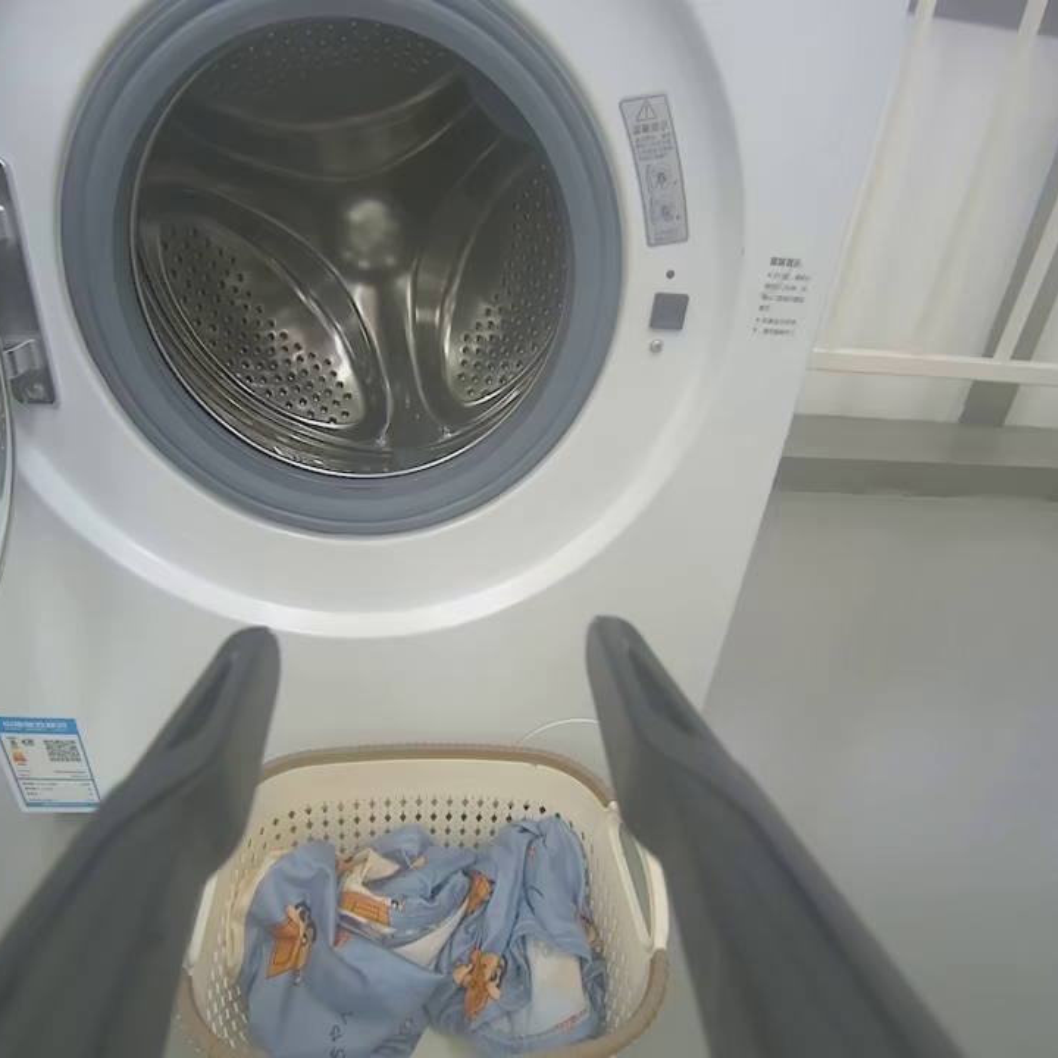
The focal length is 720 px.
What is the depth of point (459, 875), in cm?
52.5
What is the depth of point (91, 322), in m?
0.432
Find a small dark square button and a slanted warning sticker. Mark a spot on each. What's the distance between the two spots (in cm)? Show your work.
Small dark square button: at (667, 310), depth ≈ 45.2 cm
Slanted warning sticker: at (659, 168), depth ≈ 41.0 cm
Gap in the image plane ≈ 7.1 cm
Depth gap = 45.2 - 41.0 = 4.2 cm
Total distance = √(gap in the image plane² + depth gap²) = √(7.1² + 4.2²) = 8.2 cm
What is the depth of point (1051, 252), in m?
1.308
